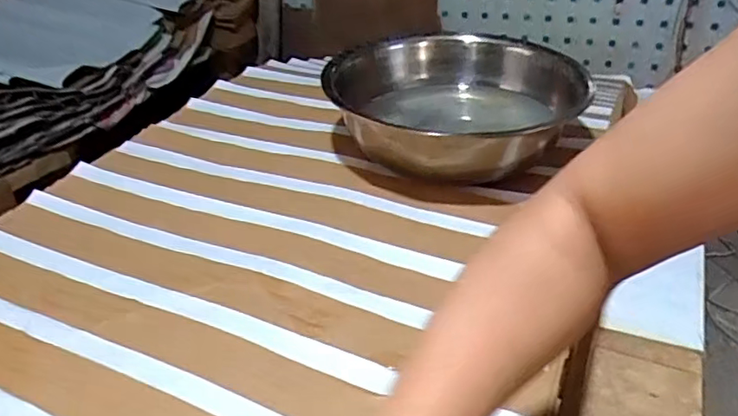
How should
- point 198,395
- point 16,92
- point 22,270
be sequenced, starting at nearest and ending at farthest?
point 198,395 → point 22,270 → point 16,92

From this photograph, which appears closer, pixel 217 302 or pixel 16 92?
pixel 217 302

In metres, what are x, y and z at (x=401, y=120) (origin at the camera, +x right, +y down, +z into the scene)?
(0.050, -0.134, 0.864)

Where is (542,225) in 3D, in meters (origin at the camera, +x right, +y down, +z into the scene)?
(0.096, 0.010, 0.311)

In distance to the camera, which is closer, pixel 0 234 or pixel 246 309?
pixel 246 309

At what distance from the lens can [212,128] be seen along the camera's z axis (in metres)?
0.92

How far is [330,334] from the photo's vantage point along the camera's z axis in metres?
0.54

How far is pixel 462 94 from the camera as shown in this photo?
3.024 feet

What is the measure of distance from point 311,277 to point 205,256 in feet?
0.44

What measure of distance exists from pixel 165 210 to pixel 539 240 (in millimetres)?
563

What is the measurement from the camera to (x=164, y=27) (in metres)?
2.03

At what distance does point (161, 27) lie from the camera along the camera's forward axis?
2028 mm

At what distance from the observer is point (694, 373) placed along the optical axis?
0.74 m

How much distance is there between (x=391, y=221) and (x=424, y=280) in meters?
0.11

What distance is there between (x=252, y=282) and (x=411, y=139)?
0.807 feet

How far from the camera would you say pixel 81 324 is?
1.840 feet

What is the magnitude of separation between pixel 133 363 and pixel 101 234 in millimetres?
236

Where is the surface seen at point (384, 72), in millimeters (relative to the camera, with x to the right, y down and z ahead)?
(25, -219, 909)

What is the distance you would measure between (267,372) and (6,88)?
4.417 ft

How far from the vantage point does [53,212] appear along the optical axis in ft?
2.38

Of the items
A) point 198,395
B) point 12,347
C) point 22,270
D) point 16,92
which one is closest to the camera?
point 198,395

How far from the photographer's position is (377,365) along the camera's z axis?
1.646 ft

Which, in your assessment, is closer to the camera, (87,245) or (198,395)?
(198,395)
